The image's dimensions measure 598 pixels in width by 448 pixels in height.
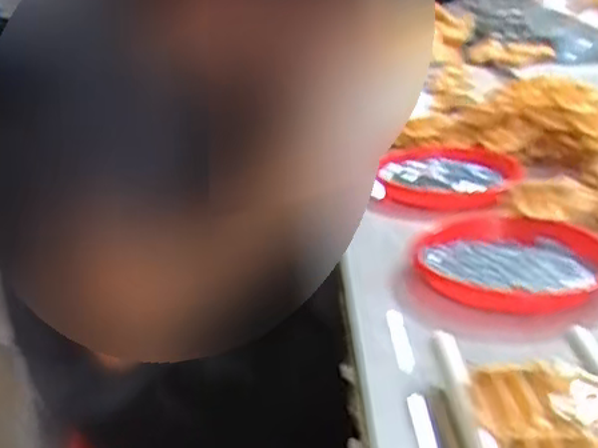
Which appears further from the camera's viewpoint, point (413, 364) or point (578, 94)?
point (578, 94)

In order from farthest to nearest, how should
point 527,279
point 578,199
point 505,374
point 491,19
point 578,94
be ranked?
point 491,19
point 578,94
point 578,199
point 527,279
point 505,374

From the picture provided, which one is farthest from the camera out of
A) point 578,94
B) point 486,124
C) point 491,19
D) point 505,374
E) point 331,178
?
point 491,19

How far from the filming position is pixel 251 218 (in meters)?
1.442

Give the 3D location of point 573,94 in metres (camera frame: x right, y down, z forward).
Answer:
(0.384, -0.182, 1.123)

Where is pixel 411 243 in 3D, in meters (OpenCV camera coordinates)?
(0.122, 0.021, 0.875)

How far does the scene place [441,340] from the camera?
2.102ft

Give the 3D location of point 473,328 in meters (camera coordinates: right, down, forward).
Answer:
(0.158, 0.095, 0.729)

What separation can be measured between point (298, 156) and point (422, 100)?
26.4 centimetres

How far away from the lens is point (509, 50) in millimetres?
1973

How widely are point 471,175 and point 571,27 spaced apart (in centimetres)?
101.2

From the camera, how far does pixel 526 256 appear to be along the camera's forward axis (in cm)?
84.6

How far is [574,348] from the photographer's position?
2.251 ft

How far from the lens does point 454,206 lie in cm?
97.7

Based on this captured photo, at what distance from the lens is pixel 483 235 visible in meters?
0.889

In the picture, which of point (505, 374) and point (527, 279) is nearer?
point (505, 374)

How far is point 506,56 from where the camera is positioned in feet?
6.509

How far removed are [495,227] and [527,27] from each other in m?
1.266

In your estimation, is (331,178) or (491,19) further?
(491,19)

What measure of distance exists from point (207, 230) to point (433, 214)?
58.3 centimetres

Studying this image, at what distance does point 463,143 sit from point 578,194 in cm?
31.9

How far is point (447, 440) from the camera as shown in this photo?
0.556 meters

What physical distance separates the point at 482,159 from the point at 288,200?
0.401 meters
